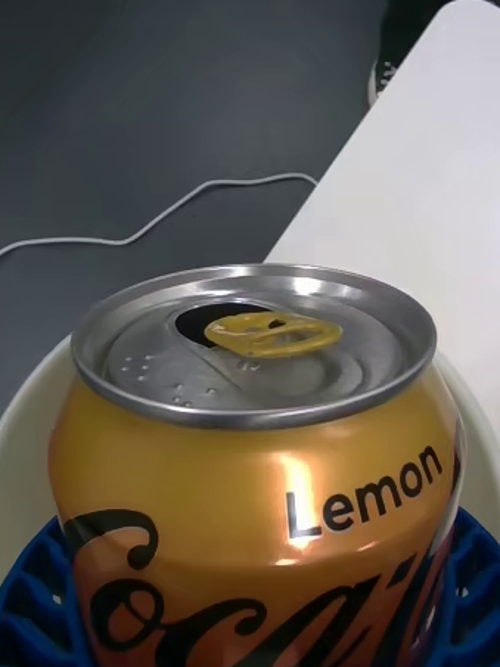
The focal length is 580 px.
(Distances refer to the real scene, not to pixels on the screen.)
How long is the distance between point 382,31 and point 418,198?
121.2 centimetres

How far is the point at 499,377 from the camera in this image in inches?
18.93

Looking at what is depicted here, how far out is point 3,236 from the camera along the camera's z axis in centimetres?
133.5

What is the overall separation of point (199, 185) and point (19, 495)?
3.998 ft

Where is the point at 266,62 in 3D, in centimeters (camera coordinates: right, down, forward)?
(4.2, -70.5, 147.9)

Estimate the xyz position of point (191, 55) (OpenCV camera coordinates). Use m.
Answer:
(-0.153, -0.723, 1.482)

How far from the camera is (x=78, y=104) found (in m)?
1.434

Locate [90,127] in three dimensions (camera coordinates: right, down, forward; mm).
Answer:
(-392, -507, 1416)

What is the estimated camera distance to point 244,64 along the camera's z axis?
1476 mm

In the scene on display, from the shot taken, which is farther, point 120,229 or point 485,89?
point 120,229

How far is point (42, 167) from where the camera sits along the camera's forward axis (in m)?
1.385

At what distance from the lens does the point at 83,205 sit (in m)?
1.360

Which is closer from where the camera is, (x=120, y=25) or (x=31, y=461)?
(x=31, y=461)

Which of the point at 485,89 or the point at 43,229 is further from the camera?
the point at 43,229

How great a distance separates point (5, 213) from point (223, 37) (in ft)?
2.369

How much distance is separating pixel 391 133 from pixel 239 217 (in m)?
0.835

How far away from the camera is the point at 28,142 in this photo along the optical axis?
1.402 m

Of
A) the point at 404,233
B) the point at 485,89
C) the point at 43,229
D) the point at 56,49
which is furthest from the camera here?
the point at 56,49

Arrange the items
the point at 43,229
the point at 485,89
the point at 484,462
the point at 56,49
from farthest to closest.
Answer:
the point at 56,49 > the point at 43,229 > the point at 485,89 > the point at 484,462

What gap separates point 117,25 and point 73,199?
520mm

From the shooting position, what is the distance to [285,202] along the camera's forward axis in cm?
137.2

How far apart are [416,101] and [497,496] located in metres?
0.442

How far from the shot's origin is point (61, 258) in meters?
1.325
